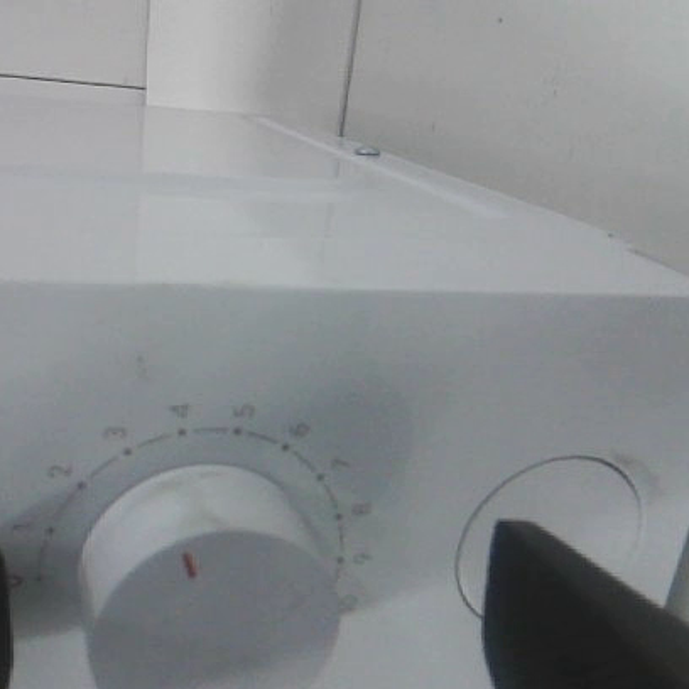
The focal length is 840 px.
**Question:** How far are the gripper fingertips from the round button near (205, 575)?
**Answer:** 0.8 centimetres.

